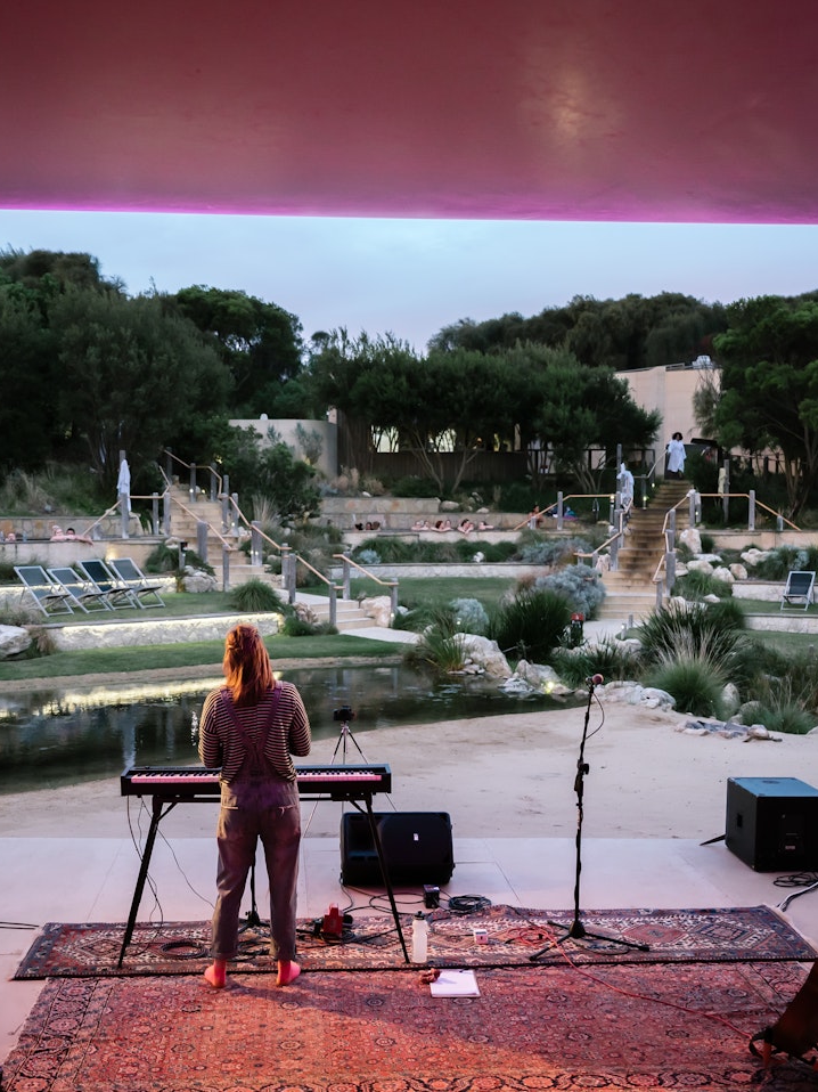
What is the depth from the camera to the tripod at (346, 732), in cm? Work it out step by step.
Edges: (347, 705), (364, 761)
Actual size parallel to the image plane ≈ 30.3 cm
Size in pixels = √((364 - 347)² + (761 - 705)²) = 59 px
Focal length ≈ 1140 px
Depth = focal length × actual size / size in pixels = 1140 × 30.3 / 59 = 585.5 cm
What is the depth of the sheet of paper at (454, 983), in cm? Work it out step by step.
Edges: (430, 984), (477, 984)
Actual size parallel to the image plane ≈ 18.9 cm
Size in pixels = 477 - 430 = 47 px
Depth = focal length × actual size / size in pixels = 1140 × 18.9 / 47 = 458.4 cm
